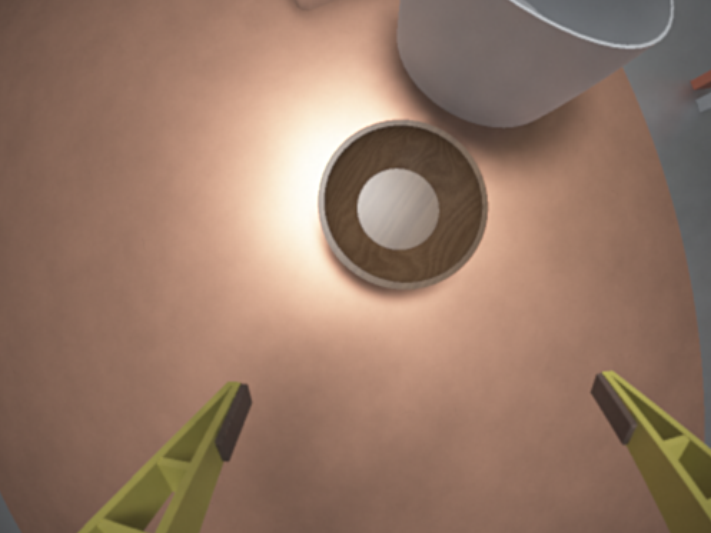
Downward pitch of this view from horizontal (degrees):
87
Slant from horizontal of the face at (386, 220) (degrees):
0
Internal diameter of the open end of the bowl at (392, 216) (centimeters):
11.7
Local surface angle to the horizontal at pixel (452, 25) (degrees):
88
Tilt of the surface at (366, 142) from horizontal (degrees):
58
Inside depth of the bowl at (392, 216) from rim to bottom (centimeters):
3.3
